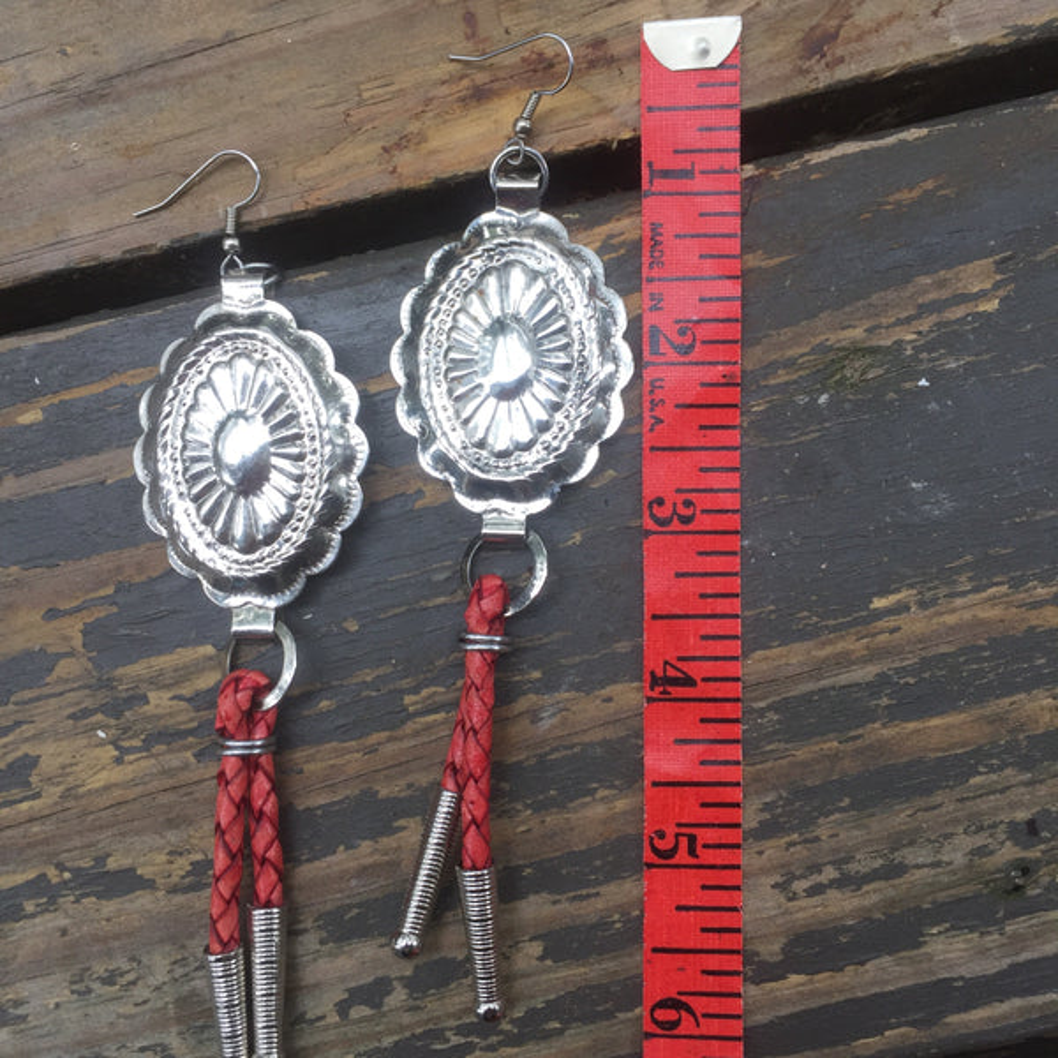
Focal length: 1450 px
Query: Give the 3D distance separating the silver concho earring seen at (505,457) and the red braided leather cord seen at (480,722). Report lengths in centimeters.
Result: Roughly 4.0 cm in a straight line.
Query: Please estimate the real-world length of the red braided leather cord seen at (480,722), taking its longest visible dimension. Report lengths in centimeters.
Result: Around 4.3 cm, longest side.
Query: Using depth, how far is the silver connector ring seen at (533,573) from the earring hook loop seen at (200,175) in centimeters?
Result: My estimate is 8.1 cm.
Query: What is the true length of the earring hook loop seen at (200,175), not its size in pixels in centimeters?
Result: Best guess, 2.1 cm.
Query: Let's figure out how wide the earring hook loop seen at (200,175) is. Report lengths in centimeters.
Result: 1.2 cm, roughly.
